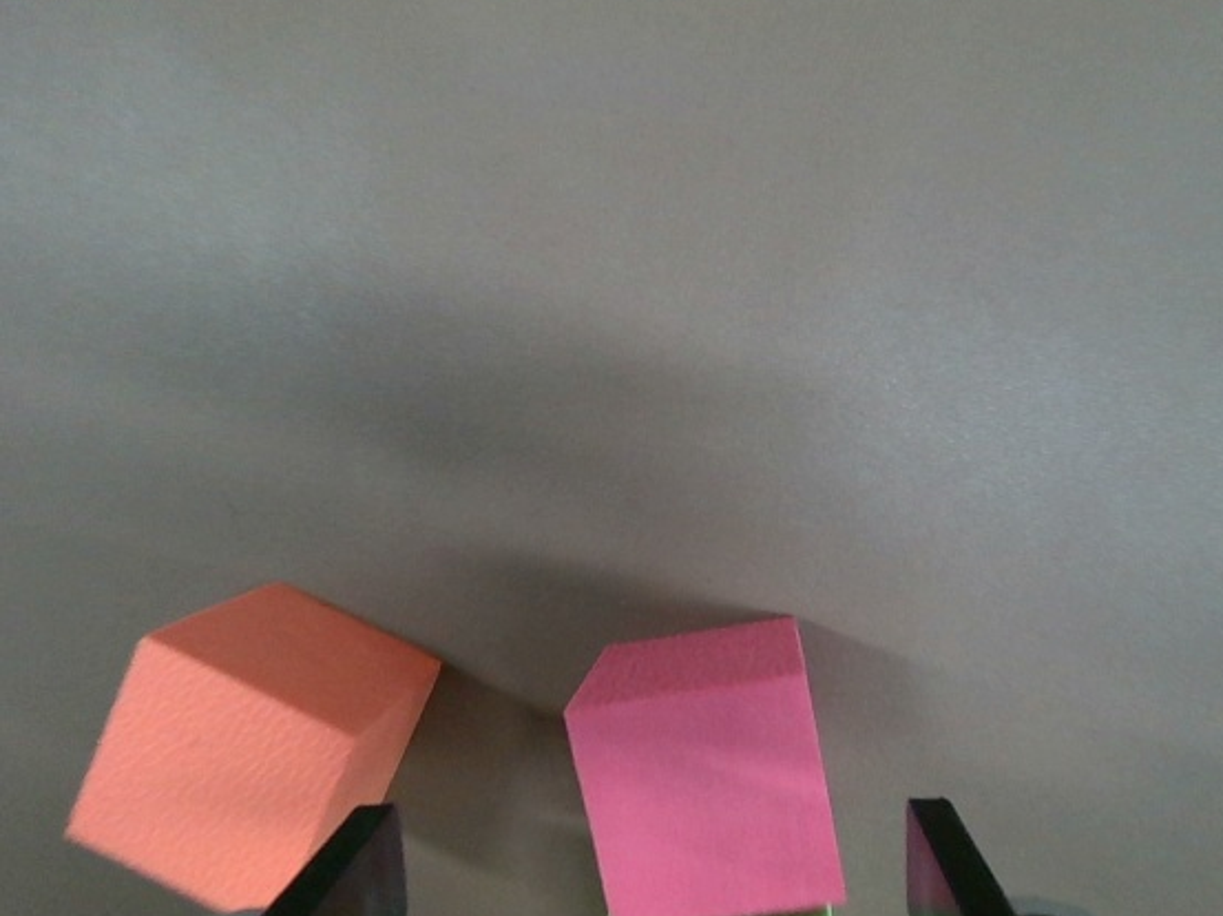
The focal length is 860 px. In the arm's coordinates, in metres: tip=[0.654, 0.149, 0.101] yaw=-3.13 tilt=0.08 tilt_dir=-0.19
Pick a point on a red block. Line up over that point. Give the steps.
Red block: at (704, 771)
Going straight down, the gripper lands at: (679, 735)
Gap right in the image: about 0.006 m
Gap up in the image: about -0.009 m
Image right, in the arm's axes = (cos(yaw), sin(yaw)) = (cos(-3.13), sin(-3.13)) = (-1.000, -0.012)
Image up, in the arm's axes = (-sin(yaw), cos(yaw)) = (0.012, -1.000)
Move = gap right * image right + gap up * image up = 0.006 * (-1.000, -0.012) + (-0.009) * (0.012, -1.000) = (-0.006, 0.009) m
New position = tip + move = (0.654, 0.149) + (-0.006, 0.009) = (0.648, 0.158) m
Distance to move = sqrt((-0.006)^2 + 0.009^2) = 0.011 m
Lined up before moving (within 0.02 m)? 0.011 < 0.02, so yes
